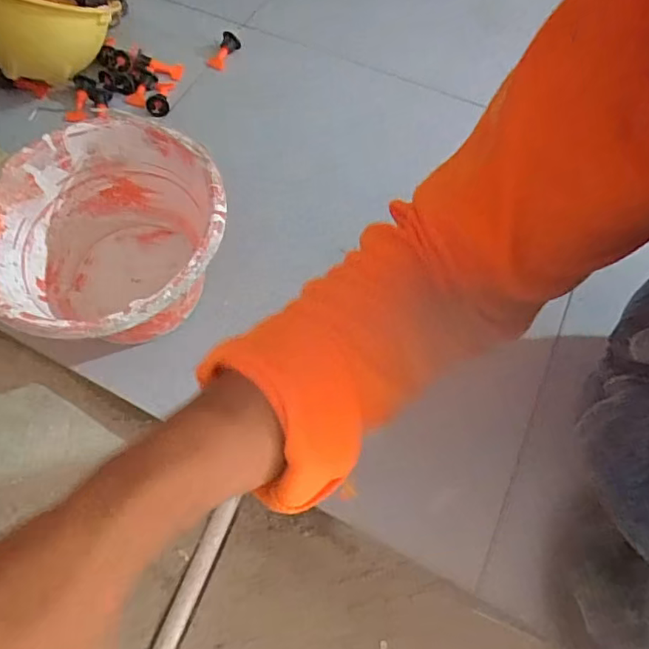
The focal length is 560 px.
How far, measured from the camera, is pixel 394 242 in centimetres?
31.0

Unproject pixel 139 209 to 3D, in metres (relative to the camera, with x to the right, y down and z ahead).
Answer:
(-0.232, -0.144, 0.671)

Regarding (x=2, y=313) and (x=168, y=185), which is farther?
(x=168, y=185)

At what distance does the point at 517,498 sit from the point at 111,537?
1.541 feet

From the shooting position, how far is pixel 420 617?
571 mm

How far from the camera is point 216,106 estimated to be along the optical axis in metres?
0.87

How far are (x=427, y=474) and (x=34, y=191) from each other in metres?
0.52

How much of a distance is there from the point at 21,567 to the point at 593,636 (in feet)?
1.57

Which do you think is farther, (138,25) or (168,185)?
(138,25)

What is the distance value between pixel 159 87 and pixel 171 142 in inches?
13.34

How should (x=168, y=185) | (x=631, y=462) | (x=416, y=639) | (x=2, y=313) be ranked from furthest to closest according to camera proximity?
1. (x=168, y=185)
2. (x=416, y=639)
3. (x=2, y=313)
4. (x=631, y=462)

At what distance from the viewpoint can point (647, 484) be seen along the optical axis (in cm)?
22.2

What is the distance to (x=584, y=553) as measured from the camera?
21.42 inches

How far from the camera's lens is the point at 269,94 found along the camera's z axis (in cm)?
88.5

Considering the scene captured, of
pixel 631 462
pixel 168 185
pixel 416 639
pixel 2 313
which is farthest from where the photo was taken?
pixel 168 185

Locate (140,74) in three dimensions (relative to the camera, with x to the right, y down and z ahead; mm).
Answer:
(-272, -371, 777)

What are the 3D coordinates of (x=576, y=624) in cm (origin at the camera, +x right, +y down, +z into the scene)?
(21.2, 25.1, 50.9)

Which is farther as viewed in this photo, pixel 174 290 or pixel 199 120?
pixel 199 120

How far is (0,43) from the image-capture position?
2.312 feet

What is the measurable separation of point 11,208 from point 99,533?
0.47 m

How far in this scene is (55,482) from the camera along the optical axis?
59.2 cm

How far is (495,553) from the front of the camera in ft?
1.83

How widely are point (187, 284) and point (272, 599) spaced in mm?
322
